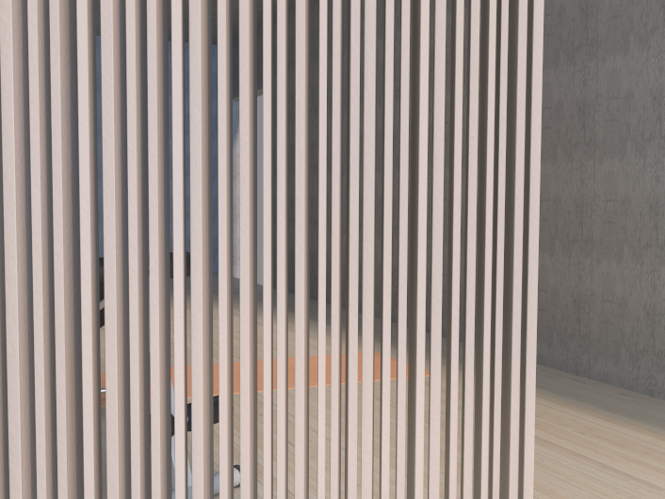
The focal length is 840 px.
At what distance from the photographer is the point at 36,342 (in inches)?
40.6

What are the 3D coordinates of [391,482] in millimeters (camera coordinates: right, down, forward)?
(191, 759, 2722)

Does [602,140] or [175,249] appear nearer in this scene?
[175,249]

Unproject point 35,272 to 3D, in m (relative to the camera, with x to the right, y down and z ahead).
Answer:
(-0.37, 0.03, 1.03)

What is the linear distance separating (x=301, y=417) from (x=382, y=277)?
0.77ft

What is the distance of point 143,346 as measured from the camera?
111 centimetres

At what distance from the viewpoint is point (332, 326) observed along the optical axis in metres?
1.20

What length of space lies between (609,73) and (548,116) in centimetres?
48

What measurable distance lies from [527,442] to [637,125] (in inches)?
118

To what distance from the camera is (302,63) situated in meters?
1.16

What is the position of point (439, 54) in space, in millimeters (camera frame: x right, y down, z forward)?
(159, -291, 1249)

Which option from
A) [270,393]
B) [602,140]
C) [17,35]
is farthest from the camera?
[602,140]

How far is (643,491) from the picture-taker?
8.75ft

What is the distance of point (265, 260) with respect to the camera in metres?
1.15

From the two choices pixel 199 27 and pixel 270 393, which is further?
pixel 270 393

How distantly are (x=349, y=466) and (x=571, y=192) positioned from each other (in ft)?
11.4

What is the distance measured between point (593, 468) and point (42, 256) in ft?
7.77

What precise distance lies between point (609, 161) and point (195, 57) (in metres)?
3.44

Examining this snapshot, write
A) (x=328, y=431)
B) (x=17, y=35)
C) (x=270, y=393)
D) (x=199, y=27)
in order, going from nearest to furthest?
(x=17, y=35) → (x=199, y=27) → (x=270, y=393) → (x=328, y=431)

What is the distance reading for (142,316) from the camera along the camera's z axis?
1103 mm

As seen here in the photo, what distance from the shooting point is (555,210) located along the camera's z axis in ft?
14.9

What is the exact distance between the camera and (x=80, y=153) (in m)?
1.04
